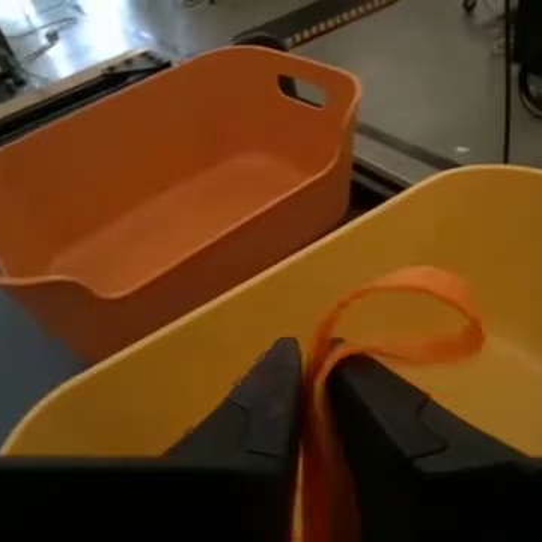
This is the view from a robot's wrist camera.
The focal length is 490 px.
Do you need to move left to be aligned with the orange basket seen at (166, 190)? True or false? true
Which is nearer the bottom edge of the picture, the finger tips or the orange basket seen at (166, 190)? the finger tips
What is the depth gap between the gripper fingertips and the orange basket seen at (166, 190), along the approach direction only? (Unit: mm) 246 millimetres
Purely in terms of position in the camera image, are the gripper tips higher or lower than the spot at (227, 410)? higher
